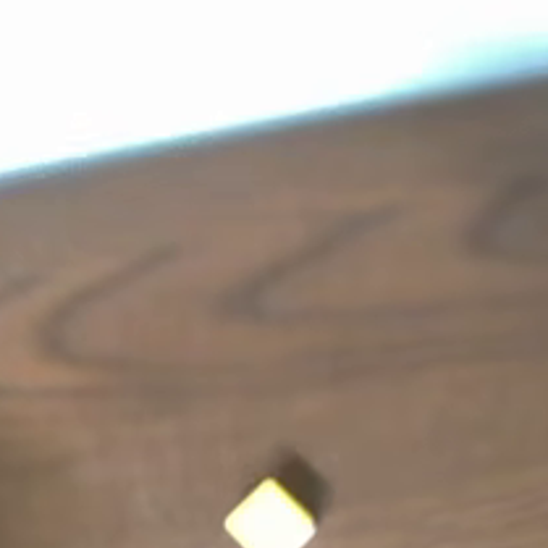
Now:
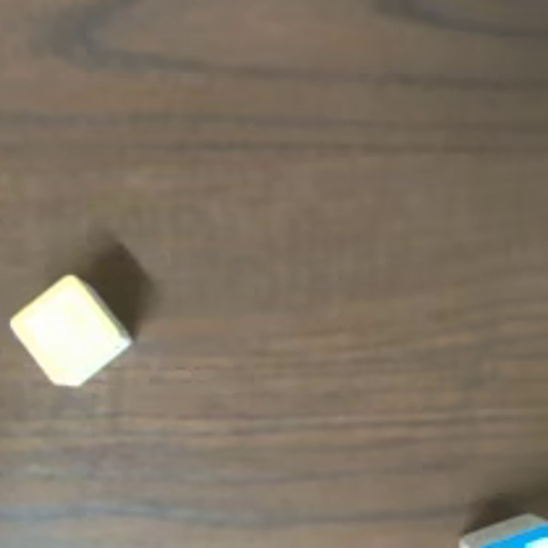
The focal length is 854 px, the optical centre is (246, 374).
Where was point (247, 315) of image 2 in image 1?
[406, 499]
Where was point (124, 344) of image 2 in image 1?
[312, 532]
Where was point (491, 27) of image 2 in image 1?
out of view
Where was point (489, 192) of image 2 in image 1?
out of view
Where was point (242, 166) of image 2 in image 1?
[384, 383]
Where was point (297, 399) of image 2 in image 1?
out of view
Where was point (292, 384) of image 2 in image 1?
out of view
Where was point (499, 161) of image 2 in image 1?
out of view
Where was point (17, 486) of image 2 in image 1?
out of view
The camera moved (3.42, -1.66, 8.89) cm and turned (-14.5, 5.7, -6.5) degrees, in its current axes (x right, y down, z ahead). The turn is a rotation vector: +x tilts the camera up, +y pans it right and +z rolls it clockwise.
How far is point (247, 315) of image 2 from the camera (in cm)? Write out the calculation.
In image 1: (406, 499)
Lens distortion: small
Without the rotation = (406, 499) rotated by (14.5, -5.7, 6.5) degrees = (316, 294)
Parallax in x = 316 − 247 = 69 px
Pixels from centre = 316 − 246 = 70 px
Depth = (focal length × move right − pixels from centre × move ahead) ÷ parallax = (854 × 3.42 − 70 × 8.89) ÷ 69 = (2920.68 − 622.3) ÷ 69 = 2298.38 ÷ 69 = 33.3 cm
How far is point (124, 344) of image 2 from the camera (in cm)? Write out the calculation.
In image 1: (312, 532)
Lens distortion: small
Without the rotation = (312, 532) rotated by (14.5, -5.7, 6.5) degrees = (220, 316)
Parallax in x = 220 − 124 = 96 px
Pixels from centre = 220 − 246 = -26 px
Depth = (focal length × move right − pixels from centre × move ahead) ÷ parallax = (854 × 3.42 − (-26) × 8.89) ÷ 96 = (2920.68 − (-231.14)) ÷ 96 = 3151.82 ÷ 96 = 32.8 cm
